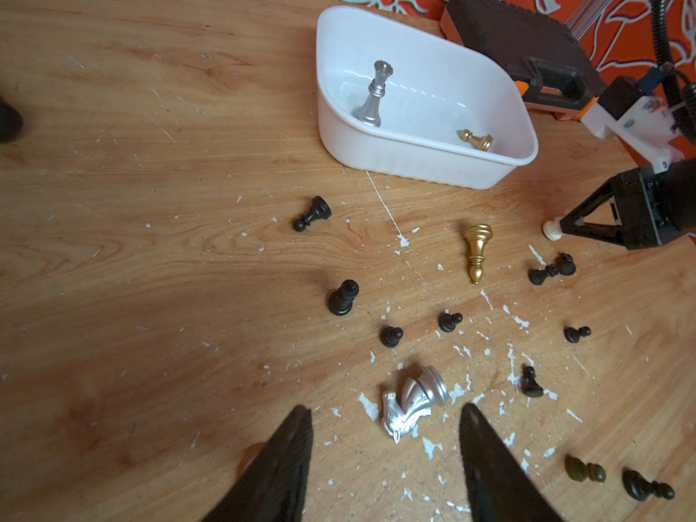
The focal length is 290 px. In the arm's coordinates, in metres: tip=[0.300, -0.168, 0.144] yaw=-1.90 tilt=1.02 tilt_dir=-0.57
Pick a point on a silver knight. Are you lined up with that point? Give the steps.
Silver knight: pixel (413, 402)
Where the gripper would land if lowered vertically: (319, 422)
Gap right in the picture ≈ 0.064 m
Gap up in the picture ≈ 0.011 m
Picture right, in the arm's axes = (cos(yaw), sin(yaw)) = (cos(-1.90), sin(-1.90)) = (-0.323, -0.946)
Picture up, in the arm's axes = (-sin(yaw), cos(yaw)) = (0.946, -0.323)
Move = gap right × picture right + gap up × picture up = 0.064 × (-0.323, -0.946) + 0.011 × (0.946, -0.323) = (-0.010, -0.064) m
New position = tip + move = (0.300, -0.168) + (-0.010, -0.064) = (0.290, -0.232) m
Length of the move = √((-0.010)² + (-0.064)²) = 0.065 m
Lined up (within 0.02 m)? 0.065 ≥ 0.02, so no
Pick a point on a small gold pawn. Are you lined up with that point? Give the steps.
Small gold pawn: pixel (476, 139)
Where the gripper would land if lowered vertically: (319, 422)
Gap right in the picture ≈ 0.168 m
Gap up in the picture ≈ 0.298 m
Picture right, in the arm's axes = (cos(yaw), sin(yaw)) = (cos(-1.90), sin(-1.90)) = (-0.323, -0.946)
Picture up, in the arm's axes = (-sin(yaw), cos(yaw)) = (0.946, -0.323)
Move = gap right × picture right + gap up × picture up = 0.168 × (-0.323, -0.946) + 0.298 × (0.946, -0.323) = (0.228, -0.255) m
New position = tip + move = (0.300, -0.168) + (0.228, -0.255) = (0.528, -0.423) m
Length of the move = √(0.228² + (-0.255)²) = 0.342 m
Lined up (within 0.02 m)? 0.342 ≥ 0.02, so no
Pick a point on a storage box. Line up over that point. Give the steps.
Storage box: pixel (413, 154)
Where the gripper would land if lowered vertically: (319, 422)
Gap right in the picture ≈ 0.060 m
Gap up in the picture ≈ 0.209 m
Picture right, in the arm's axes = (cos(yaw), sin(yaw)) = (cos(-1.90), sin(-1.90)) = (-0.323, -0.946)
Picture up, in the arm's axes = (-sin(yaw), cos(yaw)) = (0.946, -0.323)
Move = gap right × picture right + gap up × picture up = 0.060 × (-0.323, -0.946) + 0.209 × (0.946, -0.323) = (0.178, -0.124) m
New position = tip + move = (0.300, -0.168) + (0.178, -0.124) = (0.478, -0.292) m
Length of the move = √(0.178² + (-0.124)²) = 0.217 m
Lined up already (within 0.02 m)? 0.217 ≥ 0.02, so no
